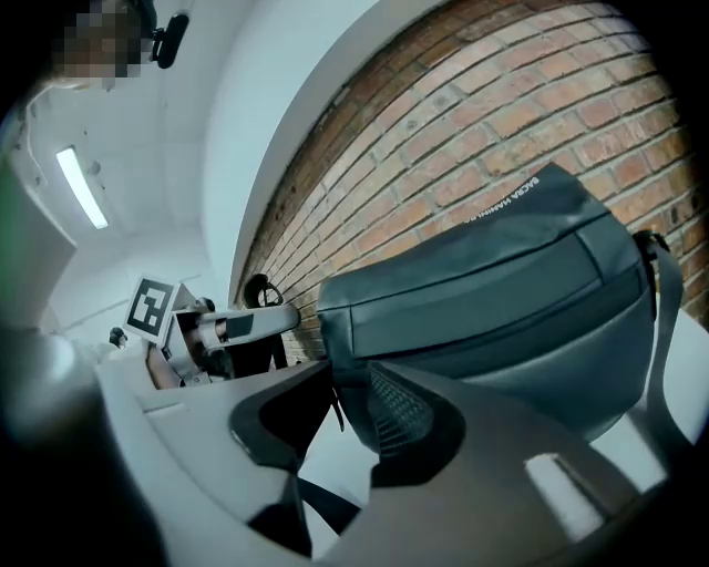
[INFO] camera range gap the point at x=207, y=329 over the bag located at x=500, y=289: 0.033 m
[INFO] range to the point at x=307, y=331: 0.845 m
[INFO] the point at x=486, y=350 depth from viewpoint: 0.085 m
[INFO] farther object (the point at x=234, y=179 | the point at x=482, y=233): the point at x=234, y=179
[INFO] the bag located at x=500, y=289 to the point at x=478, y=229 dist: 0.055 m
